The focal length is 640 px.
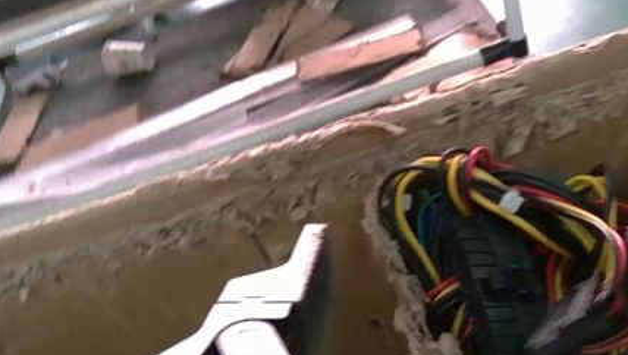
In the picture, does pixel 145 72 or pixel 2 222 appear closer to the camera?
pixel 2 222

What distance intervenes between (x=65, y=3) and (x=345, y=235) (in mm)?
816

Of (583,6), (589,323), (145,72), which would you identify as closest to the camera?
(589,323)

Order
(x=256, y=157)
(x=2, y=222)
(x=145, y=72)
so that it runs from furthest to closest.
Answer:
(x=145, y=72) → (x=2, y=222) → (x=256, y=157)

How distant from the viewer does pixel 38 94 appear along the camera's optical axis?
1.636m

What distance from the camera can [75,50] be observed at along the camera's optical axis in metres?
1.745

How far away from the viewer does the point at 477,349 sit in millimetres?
158

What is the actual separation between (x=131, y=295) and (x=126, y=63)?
1404 mm

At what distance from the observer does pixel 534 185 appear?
17.5 centimetres

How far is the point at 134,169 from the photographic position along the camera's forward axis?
1211mm

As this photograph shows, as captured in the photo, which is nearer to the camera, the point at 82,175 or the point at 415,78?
the point at 415,78

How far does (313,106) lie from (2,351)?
0.982 m

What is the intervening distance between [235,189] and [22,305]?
81 mm

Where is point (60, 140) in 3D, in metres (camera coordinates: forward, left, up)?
(1.431, 0.504, 0.072)

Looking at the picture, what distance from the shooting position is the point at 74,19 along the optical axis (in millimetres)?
934

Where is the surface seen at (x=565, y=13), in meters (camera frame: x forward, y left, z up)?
(1.866, -0.757, 0.498)

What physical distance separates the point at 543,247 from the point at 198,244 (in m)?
0.109

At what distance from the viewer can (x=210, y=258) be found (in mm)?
217

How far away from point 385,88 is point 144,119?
1.837ft

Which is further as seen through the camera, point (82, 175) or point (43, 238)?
point (82, 175)

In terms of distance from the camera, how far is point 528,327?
0.152 m

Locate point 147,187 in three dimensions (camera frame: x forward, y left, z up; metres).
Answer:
(0.210, 0.050, -0.003)

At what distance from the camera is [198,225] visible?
21.0 cm
